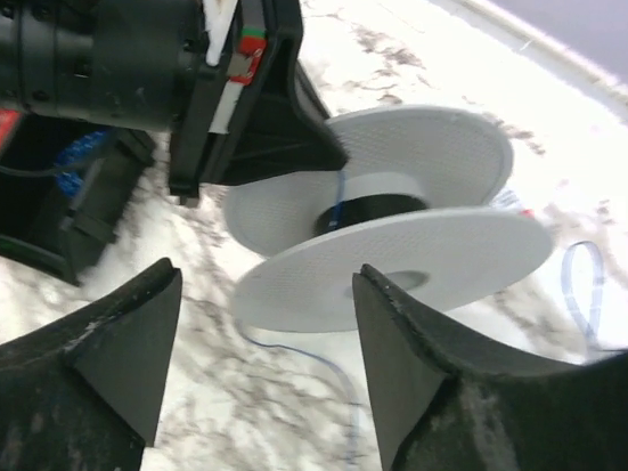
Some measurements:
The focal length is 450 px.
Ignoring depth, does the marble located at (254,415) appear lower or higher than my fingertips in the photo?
Lower

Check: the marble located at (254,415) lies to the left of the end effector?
Yes

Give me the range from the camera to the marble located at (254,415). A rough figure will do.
15 in

